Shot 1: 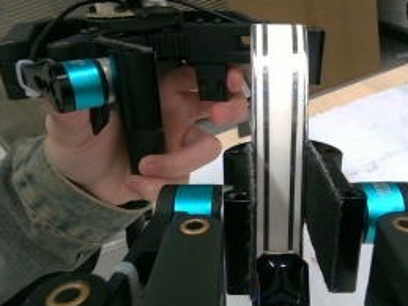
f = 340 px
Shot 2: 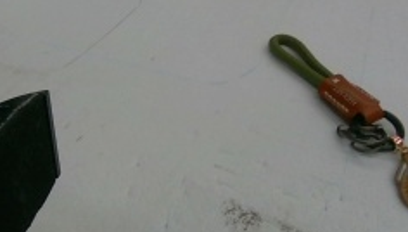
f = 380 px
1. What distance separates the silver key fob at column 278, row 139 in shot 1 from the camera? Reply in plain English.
Roughly 9.0 cm.
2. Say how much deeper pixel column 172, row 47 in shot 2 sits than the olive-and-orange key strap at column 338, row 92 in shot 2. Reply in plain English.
6.0 cm, approximately.
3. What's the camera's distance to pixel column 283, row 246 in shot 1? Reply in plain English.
About 9.2 cm from the camera.
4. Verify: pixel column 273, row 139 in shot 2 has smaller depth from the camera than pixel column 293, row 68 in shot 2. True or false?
true
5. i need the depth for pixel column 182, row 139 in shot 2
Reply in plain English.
Close to 22.2 cm.
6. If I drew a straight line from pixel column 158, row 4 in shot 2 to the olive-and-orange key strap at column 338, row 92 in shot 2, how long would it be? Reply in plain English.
19.2 cm
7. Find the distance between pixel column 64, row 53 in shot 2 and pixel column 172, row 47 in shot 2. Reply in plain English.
Estimated: 8.5 cm.
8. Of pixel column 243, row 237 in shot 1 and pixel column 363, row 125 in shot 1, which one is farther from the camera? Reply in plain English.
That would be pixel column 363, row 125 in shot 1.
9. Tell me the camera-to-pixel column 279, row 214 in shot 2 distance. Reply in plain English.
Around 18.6 cm.
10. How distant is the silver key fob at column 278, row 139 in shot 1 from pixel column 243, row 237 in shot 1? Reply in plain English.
About 2.8 cm.
